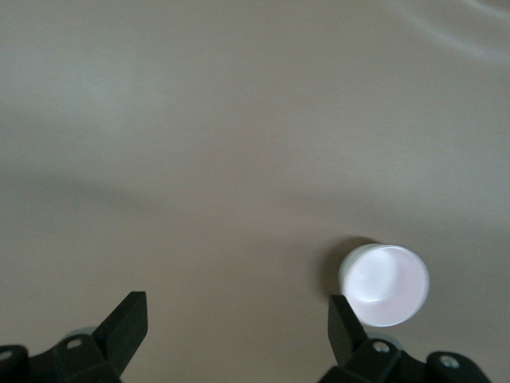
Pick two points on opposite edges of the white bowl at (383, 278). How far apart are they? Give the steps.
Real span ≈ 12.5 cm
Edges: (362, 246), (408, 318)
Span in pixels = √((408 - 362)² + (318 - 246)²) = 85 px
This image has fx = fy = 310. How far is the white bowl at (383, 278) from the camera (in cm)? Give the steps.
Depth = focal length × real span / span in pixels = 310 × 12.5 / 85 = 45.6 cm
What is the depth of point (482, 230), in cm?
47.7
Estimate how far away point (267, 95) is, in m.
0.43
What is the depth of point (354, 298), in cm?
45.1
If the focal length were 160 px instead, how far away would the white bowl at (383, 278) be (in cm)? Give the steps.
Depth = focal length × real span / span in pixels = 160 × 12.5 / 85 = 23.5 cm
